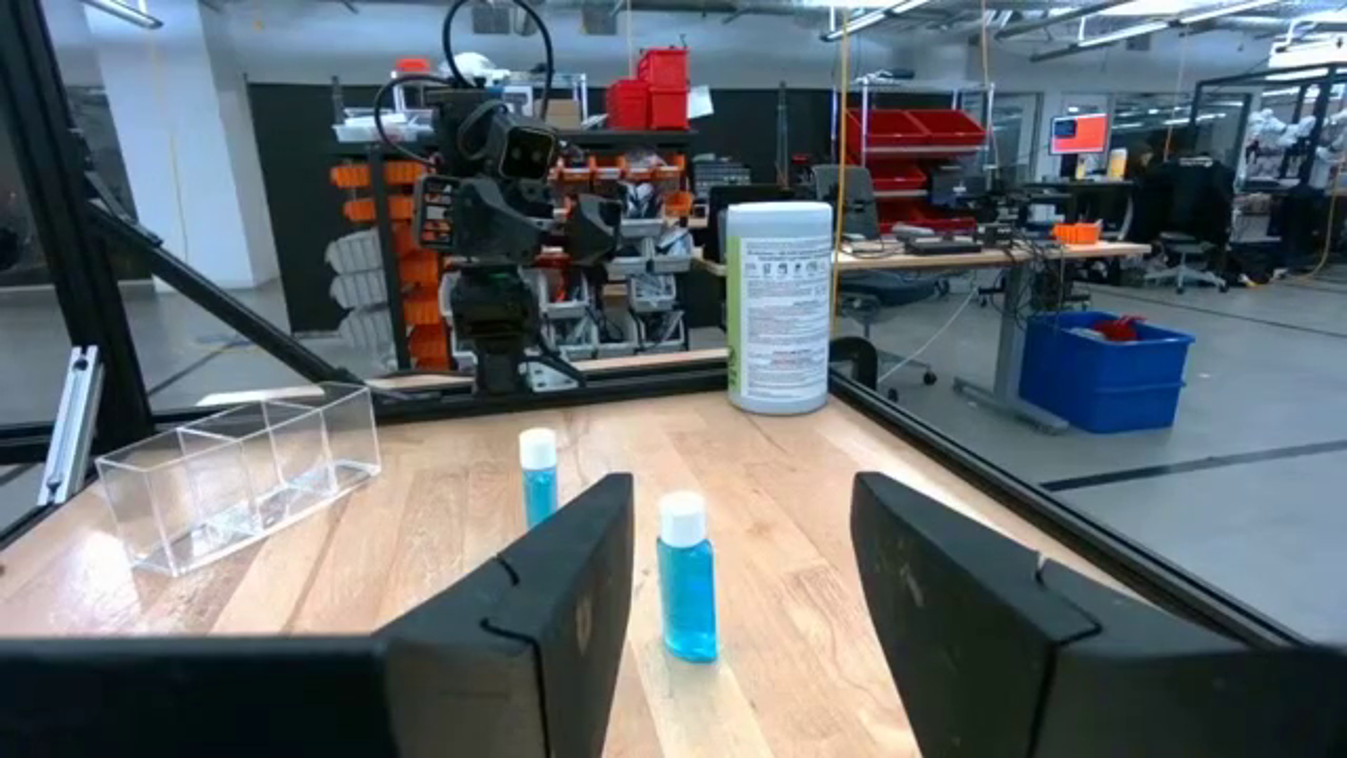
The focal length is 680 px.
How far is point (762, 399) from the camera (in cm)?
70.7
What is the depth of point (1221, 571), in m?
1.814
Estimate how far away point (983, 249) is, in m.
2.627
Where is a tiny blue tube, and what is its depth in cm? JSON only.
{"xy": [685, 550], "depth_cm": 33.6}
